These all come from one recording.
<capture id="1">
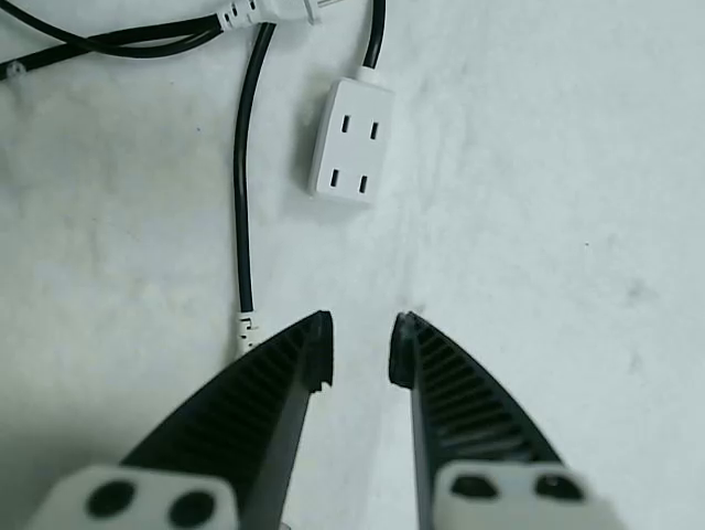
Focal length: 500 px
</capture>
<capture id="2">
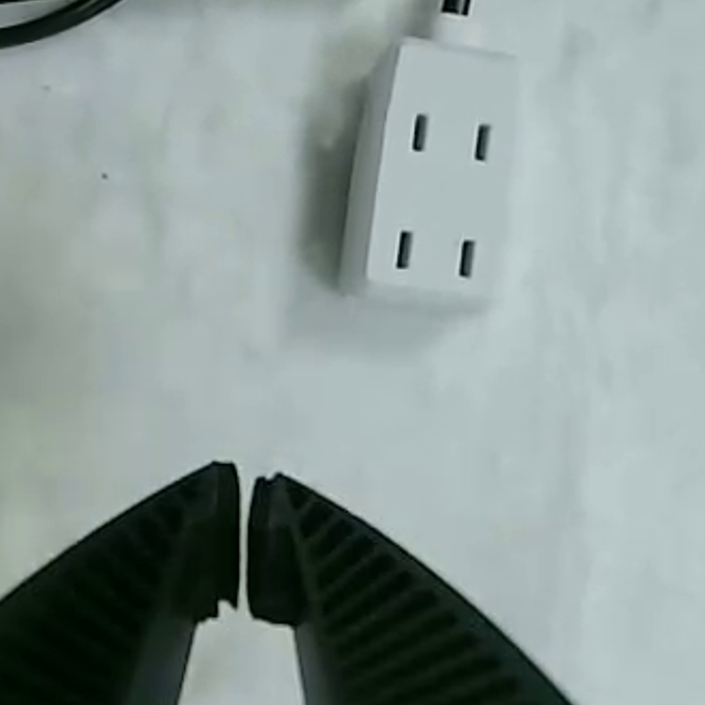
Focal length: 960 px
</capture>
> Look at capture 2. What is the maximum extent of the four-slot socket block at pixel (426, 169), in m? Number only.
0.047
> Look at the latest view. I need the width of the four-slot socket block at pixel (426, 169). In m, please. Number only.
0.030
